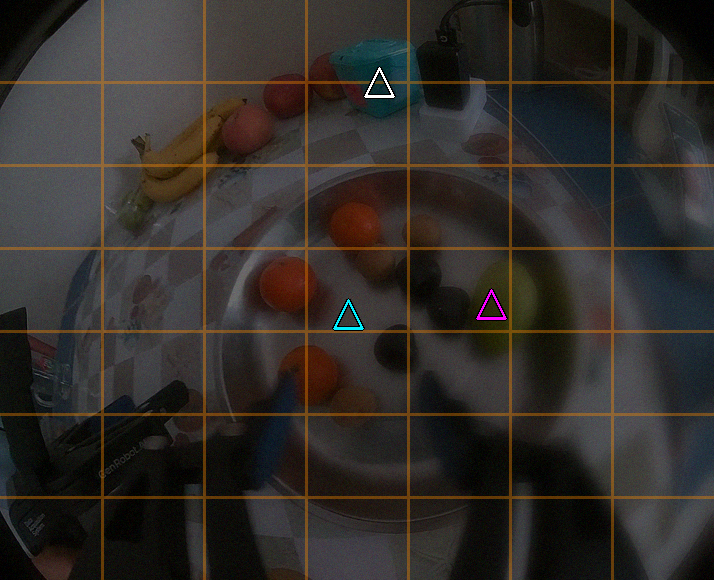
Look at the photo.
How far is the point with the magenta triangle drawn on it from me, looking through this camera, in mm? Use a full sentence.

Judging by eye, the point with the magenta triangle drawn on it is 132 mm from the camera.

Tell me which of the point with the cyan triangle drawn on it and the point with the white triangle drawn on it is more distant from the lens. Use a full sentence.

Of the point with the cyan triangle drawn on it and the point with the white triangle drawn on it, the one with the larger depth is the point with the white triangle drawn on it.

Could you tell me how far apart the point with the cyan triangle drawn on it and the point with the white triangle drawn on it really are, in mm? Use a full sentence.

The distance of the point with the cyan triangle drawn on it from the point with the white triangle drawn on it is about 247 mm.

